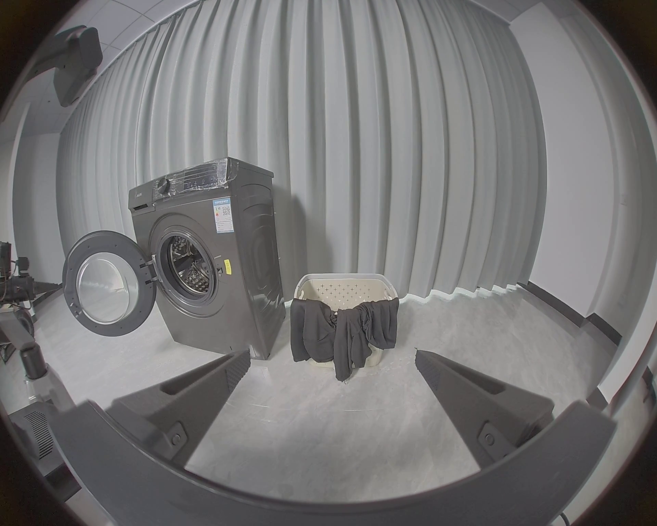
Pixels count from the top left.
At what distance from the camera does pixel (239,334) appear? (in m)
Along the camera's viewing axis, pixel (239,334) is 0.67 m out.
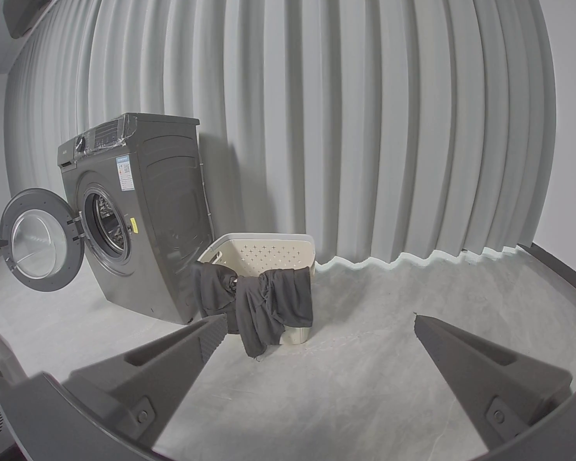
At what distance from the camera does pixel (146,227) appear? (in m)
Along the camera's viewing axis, pixel (146,227) is 0.62 m out.
